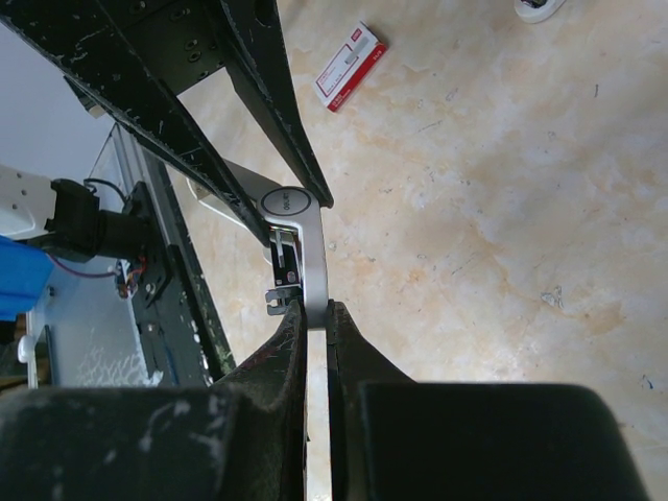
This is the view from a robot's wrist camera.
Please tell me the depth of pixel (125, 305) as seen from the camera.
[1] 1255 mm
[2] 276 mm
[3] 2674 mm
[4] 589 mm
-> [4]
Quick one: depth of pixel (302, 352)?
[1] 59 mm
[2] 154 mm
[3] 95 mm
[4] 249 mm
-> [3]
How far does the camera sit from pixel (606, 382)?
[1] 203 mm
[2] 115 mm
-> [1]
